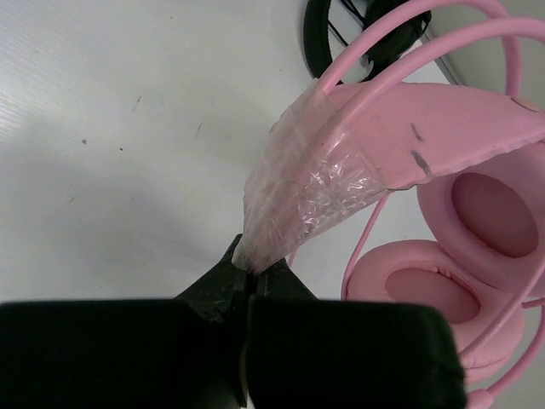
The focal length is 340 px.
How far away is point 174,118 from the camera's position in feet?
1.076

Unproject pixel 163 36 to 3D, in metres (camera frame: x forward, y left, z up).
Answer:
(0.310, 0.101, 0.160)

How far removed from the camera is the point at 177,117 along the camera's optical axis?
1.083 feet

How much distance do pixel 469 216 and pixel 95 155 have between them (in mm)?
293

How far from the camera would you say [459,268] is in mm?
215

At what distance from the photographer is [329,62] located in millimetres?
387

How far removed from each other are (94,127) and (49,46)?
6.7 cm

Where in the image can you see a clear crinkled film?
(306,192)

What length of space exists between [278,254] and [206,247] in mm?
283

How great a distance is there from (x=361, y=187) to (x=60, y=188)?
277 millimetres

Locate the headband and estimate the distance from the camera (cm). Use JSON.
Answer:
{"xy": [443, 128], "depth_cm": 10.5}

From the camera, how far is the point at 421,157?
100 mm

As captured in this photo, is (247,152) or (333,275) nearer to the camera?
(247,152)

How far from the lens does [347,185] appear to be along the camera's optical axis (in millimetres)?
94

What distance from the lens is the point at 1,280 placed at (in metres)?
0.266

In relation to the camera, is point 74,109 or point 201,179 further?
point 201,179

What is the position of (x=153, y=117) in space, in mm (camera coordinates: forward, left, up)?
(316, 113, 86)

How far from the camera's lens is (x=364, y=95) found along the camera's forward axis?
0.327ft

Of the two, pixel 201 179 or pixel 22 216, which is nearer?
pixel 22 216
